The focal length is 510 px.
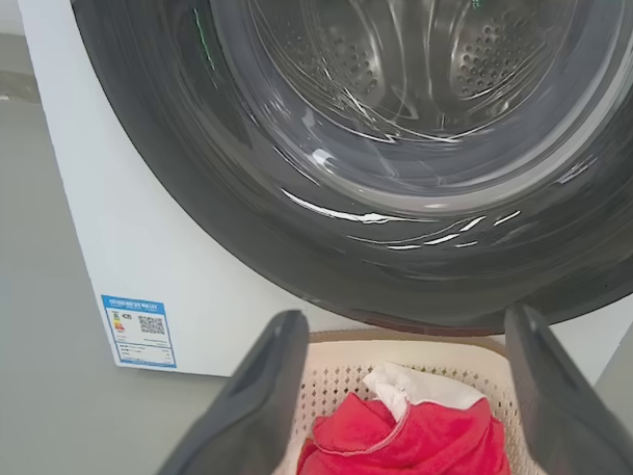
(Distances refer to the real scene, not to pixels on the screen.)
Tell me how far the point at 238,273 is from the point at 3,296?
1.532ft

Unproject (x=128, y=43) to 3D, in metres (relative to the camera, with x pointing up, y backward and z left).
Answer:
(0.147, -0.425, 0.140)

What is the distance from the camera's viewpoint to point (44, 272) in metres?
0.888

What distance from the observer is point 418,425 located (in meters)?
0.457

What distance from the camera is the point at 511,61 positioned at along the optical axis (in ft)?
1.381

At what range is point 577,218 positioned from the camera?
406 millimetres

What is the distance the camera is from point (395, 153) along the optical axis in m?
0.493

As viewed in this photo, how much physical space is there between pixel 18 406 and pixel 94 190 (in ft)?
1.046

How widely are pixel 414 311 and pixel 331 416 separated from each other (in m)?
0.209

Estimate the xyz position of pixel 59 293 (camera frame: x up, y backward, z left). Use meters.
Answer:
(-0.089, -0.846, 0.388)

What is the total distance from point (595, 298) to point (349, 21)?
1.045 feet

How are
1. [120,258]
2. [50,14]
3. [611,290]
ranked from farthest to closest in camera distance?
[120,258] → [50,14] → [611,290]

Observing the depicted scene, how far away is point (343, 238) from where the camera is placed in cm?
47.4

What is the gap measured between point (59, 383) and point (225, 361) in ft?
0.723

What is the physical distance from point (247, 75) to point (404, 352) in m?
0.340

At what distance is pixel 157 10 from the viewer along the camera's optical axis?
0.424 metres

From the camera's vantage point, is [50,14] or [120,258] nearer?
[50,14]

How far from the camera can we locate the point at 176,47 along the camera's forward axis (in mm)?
434

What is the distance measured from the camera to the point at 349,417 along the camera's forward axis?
0.523 meters

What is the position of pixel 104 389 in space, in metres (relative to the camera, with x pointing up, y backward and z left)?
(-0.199, -0.693, 0.270)

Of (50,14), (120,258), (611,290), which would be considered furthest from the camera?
(120,258)

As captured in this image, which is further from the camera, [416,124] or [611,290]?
[416,124]
